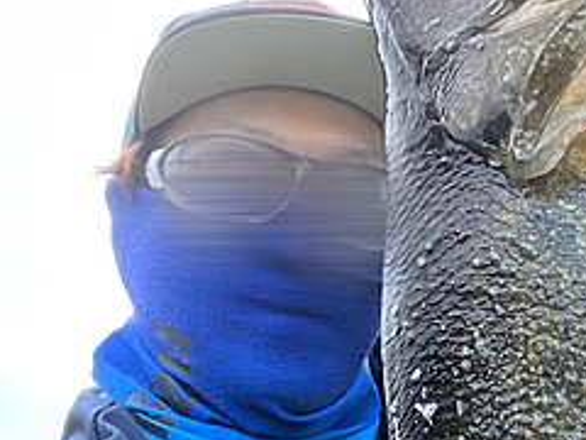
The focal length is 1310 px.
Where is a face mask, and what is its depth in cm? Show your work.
Location: (247, 311)
Edges: (113, 233), (372, 385)
Span in pixels = √((372 − 113)² + (385 − 233)²) = 300 px
Real span ≈ 16.8 cm
Distance from the camera = focal length × real span ÷ span in pixels = 1310 × 16.8 ÷ 300 = 73.4 cm
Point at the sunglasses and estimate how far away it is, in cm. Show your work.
Location: (269, 184)
Edges: (145, 162), (384, 209)
Span in pixels = √((384 − 145)² + (209 − 162)²) = 244 px
Real span ≈ 13.7 cm
Distance from the camera = focal length × real span ÷ span in pixels = 1310 × 13.7 ÷ 244 = 73.6 cm
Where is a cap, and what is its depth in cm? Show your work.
Location: (257, 59)
Edges: (142, 74), (374, 45)
Span in pixels = √((374 − 142)² + (74 − 45)²) = 234 px
Real span ≈ 13.2 cm
Distance from the camera = focal length × real span ÷ span in pixels = 1310 × 13.2 ÷ 234 = 73.9 cm
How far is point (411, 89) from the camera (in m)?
0.559
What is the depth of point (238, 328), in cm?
73.1
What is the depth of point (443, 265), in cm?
53.3
